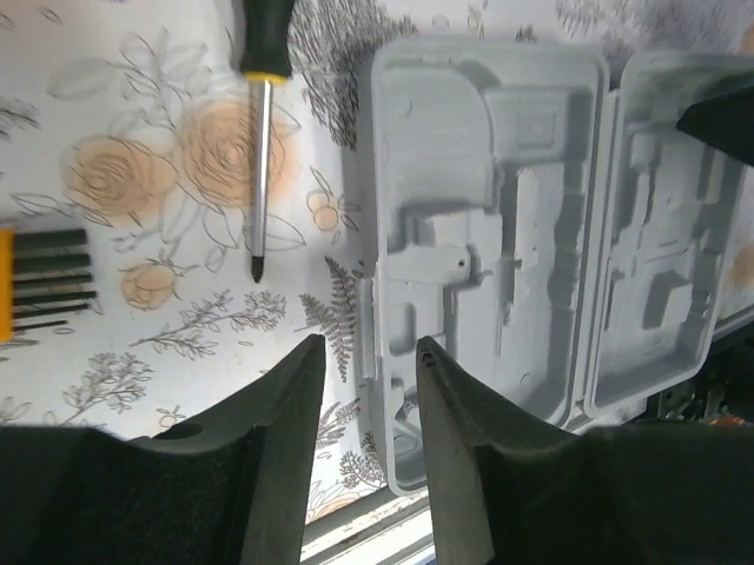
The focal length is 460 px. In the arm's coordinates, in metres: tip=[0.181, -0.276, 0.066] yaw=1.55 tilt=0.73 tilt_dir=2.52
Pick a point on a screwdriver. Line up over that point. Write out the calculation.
Screwdriver: pixel (265, 64)
Going straight down, the gripper lands at: (311, 297)
Error right in the picture ≈ -0.018 m
Error up in the picture ≈ 0.089 m
Picture right, in the arm's axes = (cos(yaw), sin(yaw)) = (cos(1.55), sin(1.55)) = (0.021, 1.000)
Picture up, in the arm's axes = (-sin(yaw), cos(yaw)) = (-1.000, 0.021)
Move = error right × picture right + error up × picture up = -0.018 × (0.021, 1.000) + 0.089 × (-1.000, 0.021) = (-0.089, -0.016) m
Goal = tip + move = (0.181, -0.276) + (-0.089, -0.016) = (0.092, -0.292) m
Length of the move = √((-0.089)² + (-0.016)²) = 0.090 m
Lined up already (within 0.02 m)? 0.090 ≥ 0.02, so no
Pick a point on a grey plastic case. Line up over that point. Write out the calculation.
Grey plastic case: pixel (550, 232)
Going straight down, the gripper lands at: (311, 297)
Error right in the picture ≈ 0.128 m
Error up in the picture ≈ 0.021 m
Picture right, in the arm's axes = (cos(yaw), sin(yaw)) = (cos(1.55), sin(1.55)) = (0.021, 1.000)
Picture up, in the arm's axes = (-sin(yaw), cos(yaw)) = (-1.000, 0.021)
Move = error right × picture right + error up × picture up = 0.128 × (0.021, 1.000) + 0.021 × (-1.000, 0.021) = (-0.018, 0.128) m
Goal = tip + move = (0.181, -0.276) + (-0.018, 0.128) = (0.163, -0.148) m
Length of the move = √((-0.018)² + 0.128²) = 0.129 m
Lined up already (within 0.02 m)? 0.129 ≥ 0.02, so no
